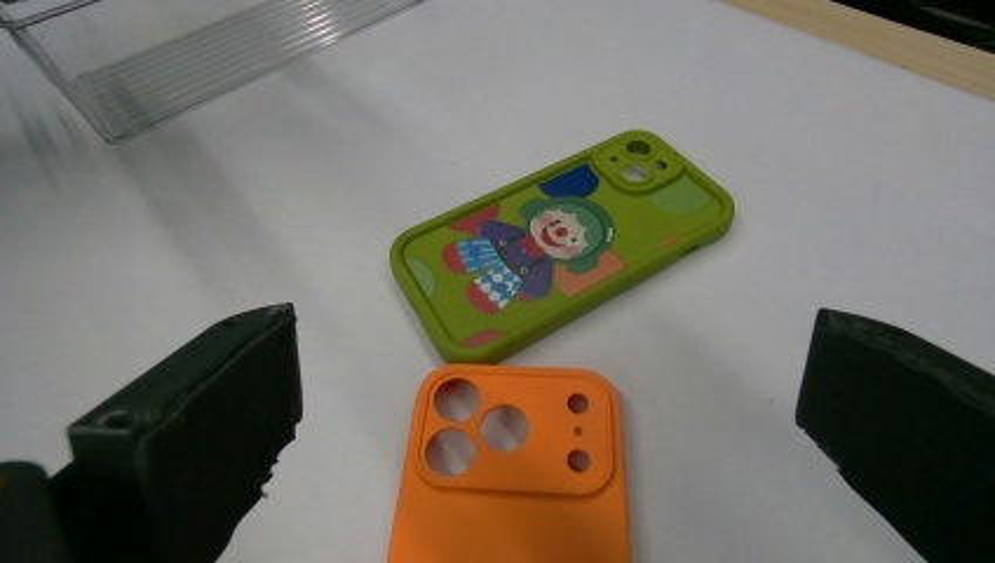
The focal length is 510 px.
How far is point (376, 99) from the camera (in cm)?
31.5
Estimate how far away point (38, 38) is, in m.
0.291
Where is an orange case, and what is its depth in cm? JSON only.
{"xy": [533, 505], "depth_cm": 16.3}
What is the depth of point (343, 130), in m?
0.300
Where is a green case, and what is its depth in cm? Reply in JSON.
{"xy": [505, 266], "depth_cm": 22.0}
